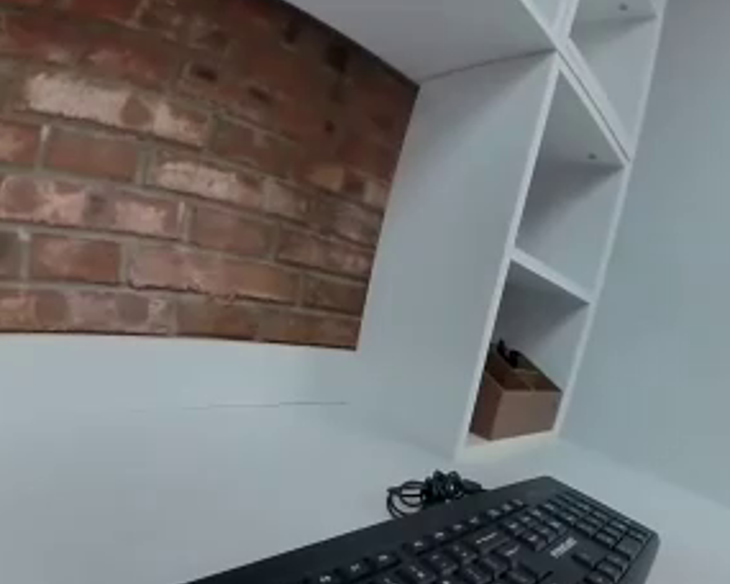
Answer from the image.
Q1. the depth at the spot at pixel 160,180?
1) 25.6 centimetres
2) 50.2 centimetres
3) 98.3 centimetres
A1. 2

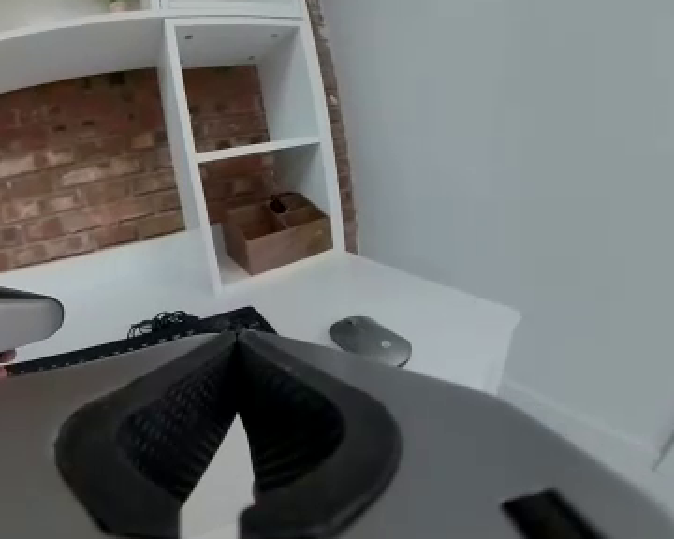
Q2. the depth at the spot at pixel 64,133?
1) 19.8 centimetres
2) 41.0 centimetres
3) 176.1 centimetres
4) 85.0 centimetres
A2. 2

